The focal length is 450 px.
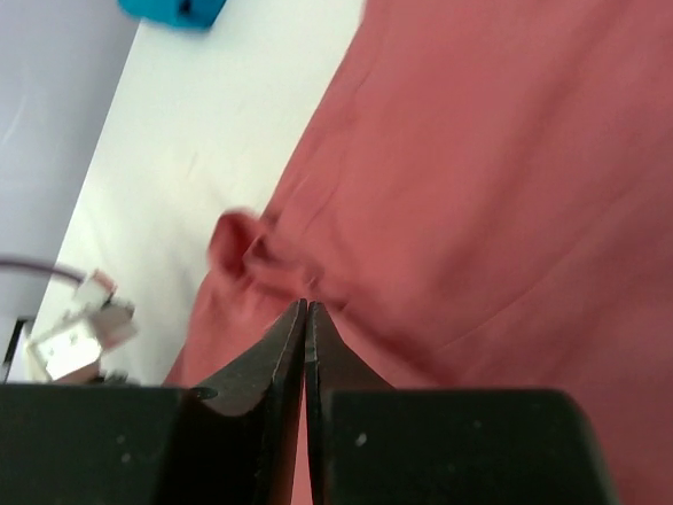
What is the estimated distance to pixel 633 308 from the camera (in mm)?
136

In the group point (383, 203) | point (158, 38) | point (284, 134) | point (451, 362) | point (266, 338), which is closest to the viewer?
point (266, 338)

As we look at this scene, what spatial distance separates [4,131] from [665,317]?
2.212ft

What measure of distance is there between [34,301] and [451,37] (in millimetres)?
751

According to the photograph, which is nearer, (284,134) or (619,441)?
(619,441)

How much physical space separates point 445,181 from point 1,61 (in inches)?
22.23

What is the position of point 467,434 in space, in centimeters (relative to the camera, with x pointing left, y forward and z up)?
(-1.0, 3.3, -1.3)

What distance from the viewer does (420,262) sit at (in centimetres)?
18.9

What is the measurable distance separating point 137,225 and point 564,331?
405 mm

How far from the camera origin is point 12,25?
491 mm

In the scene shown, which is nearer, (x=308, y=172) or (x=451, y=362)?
(x=451, y=362)

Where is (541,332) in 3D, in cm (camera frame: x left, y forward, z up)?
(-7.0, 15.4, -2.7)

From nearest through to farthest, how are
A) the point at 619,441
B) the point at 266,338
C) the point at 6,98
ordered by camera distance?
the point at 266,338
the point at 619,441
the point at 6,98

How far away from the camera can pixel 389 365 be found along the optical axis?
189 millimetres

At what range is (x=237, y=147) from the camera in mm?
329

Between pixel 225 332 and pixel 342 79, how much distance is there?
6.28 inches

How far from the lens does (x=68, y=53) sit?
53.4 cm

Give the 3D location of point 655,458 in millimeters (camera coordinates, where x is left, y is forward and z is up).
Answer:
(-89, 125, -57)

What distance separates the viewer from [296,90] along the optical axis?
0.290 meters

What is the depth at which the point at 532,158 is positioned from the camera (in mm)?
164

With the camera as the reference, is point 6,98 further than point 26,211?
No

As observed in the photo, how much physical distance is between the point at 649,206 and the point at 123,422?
0.154 m

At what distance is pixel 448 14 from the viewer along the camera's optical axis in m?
0.201
